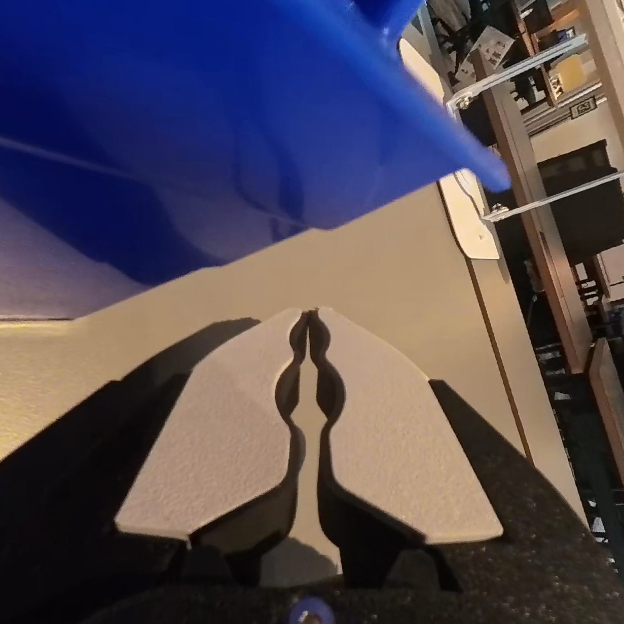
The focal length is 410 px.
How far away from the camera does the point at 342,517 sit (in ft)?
0.225

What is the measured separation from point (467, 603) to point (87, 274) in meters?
0.084

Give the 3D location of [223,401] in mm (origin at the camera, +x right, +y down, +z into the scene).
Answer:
(-19, 19, 85)

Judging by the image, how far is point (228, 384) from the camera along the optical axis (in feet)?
0.292

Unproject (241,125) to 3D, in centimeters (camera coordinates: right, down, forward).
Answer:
(-0.8, -2.1, 4.9)

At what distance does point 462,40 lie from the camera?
403.5cm

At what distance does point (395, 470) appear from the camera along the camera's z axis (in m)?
0.070

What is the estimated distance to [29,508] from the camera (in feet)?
0.282

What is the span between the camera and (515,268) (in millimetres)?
1674

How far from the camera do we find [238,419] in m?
0.080

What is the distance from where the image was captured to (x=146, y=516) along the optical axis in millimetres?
62

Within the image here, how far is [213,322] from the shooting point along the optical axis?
0.470ft

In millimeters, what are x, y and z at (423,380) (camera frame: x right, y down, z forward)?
(25, 16, 92)
